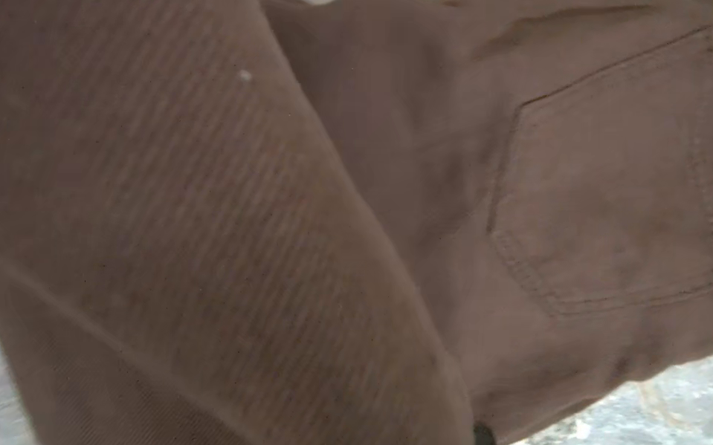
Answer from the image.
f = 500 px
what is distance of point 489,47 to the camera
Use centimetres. 22.4 cm
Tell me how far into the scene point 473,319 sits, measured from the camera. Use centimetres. 25.0 cm
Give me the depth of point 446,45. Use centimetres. 22.3 cm
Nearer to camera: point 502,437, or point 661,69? Point 661,69
